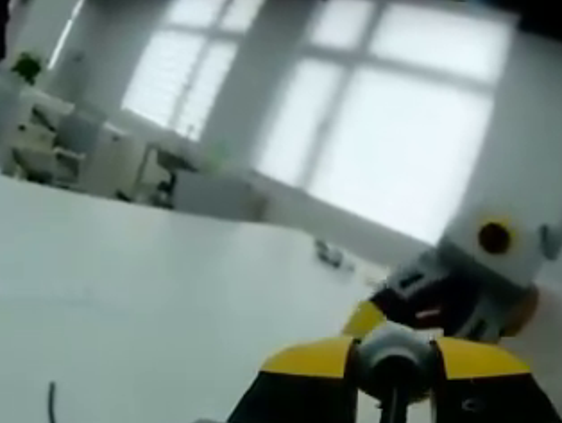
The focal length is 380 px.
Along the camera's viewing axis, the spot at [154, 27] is 154.5 in out.
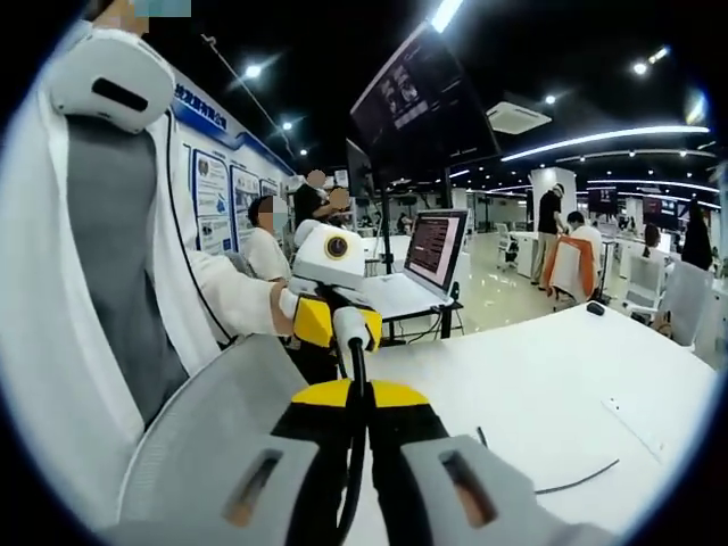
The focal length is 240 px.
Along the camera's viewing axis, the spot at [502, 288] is 121.1 in out.
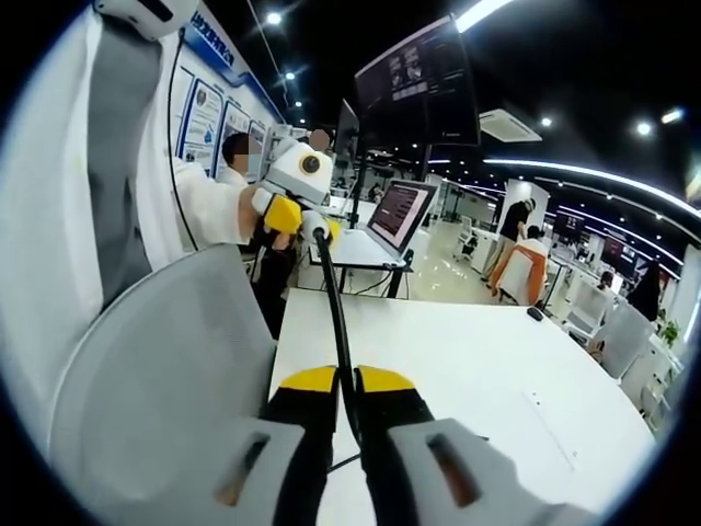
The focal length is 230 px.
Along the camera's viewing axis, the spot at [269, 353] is 17.1 in out.
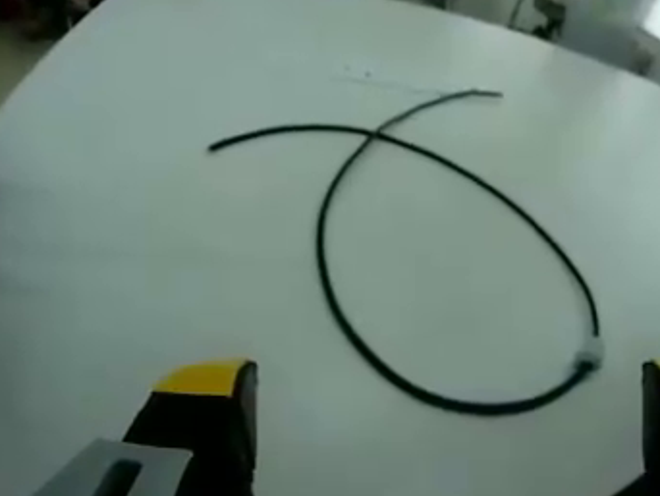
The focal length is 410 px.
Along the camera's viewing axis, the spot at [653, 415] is 2.9 in out.
